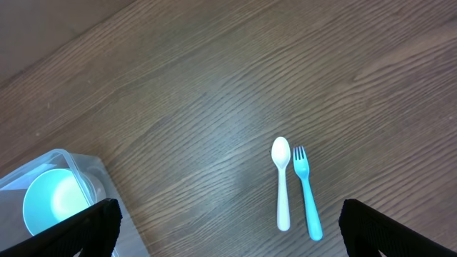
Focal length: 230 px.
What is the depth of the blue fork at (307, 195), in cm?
38.2
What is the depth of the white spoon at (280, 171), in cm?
39.1
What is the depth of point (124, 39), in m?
0.478
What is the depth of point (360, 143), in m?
0.403
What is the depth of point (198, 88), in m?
0.448
